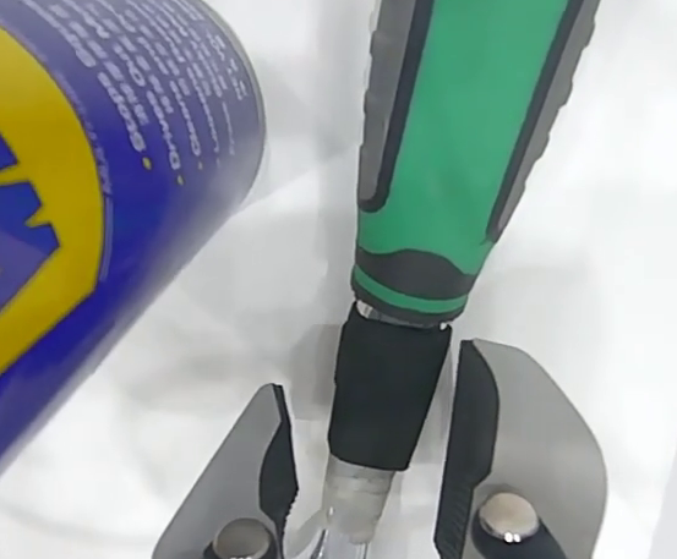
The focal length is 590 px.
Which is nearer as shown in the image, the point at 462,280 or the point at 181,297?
the point at 462,280

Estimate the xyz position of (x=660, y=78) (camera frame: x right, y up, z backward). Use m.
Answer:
(0.053, 0.033, -0.099)

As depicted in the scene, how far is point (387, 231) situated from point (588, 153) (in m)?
0.042

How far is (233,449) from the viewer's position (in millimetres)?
104

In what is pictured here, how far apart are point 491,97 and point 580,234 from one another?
1.67 inches

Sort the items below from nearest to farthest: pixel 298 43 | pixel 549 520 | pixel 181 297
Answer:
1. pixel 549 520
2. pixel 298 43
3. pixel 181 297

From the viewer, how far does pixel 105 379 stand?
143 mm

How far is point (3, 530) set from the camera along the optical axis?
6.86 inches

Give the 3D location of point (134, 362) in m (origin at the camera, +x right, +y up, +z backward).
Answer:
(-0.049, -0.022, -0.140)

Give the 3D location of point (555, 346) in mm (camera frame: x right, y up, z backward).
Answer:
(45, -16, -123)

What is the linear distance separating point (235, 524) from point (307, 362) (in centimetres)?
5.2

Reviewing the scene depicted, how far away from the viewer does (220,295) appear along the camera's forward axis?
0.423 feet

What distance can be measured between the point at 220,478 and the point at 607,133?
0.090 metres

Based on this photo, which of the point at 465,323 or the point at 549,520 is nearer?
the point at 549,520

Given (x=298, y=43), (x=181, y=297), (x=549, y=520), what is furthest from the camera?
(x=181, y=297)

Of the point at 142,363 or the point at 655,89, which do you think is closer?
the point at 655,89

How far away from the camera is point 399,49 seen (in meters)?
0.082

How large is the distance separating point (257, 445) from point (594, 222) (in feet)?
0.247

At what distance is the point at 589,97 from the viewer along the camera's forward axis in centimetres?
10.2

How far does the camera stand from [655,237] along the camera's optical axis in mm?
110

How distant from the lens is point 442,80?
0.269ft

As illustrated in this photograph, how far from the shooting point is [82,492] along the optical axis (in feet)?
0.531

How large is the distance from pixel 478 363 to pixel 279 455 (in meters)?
0.040
